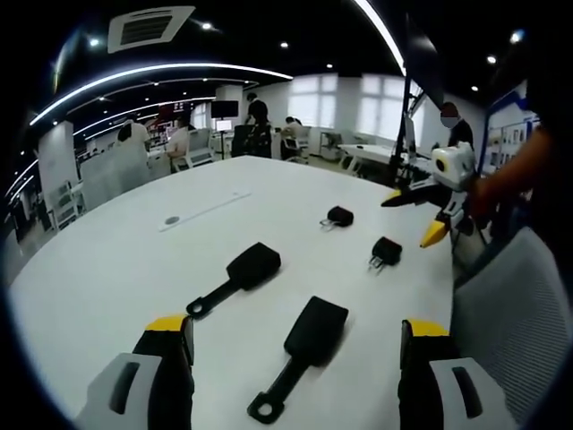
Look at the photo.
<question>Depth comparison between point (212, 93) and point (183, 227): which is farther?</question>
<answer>Point (212, 93).</answer>
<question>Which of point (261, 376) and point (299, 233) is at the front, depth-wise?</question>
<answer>Point (261, 376).</answer>
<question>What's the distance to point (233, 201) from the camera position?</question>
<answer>Approximately 52.3 cm.</answer>
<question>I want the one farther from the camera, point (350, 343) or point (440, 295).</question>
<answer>Point (440, 295).</answer>
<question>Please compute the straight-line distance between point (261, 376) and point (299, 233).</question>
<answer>Approximately 28.2 cm.</answer>
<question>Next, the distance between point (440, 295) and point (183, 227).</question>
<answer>Approximately 55.2 cm.</answer>
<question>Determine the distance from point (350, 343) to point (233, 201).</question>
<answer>Approximately 46.8 cm.</answer>
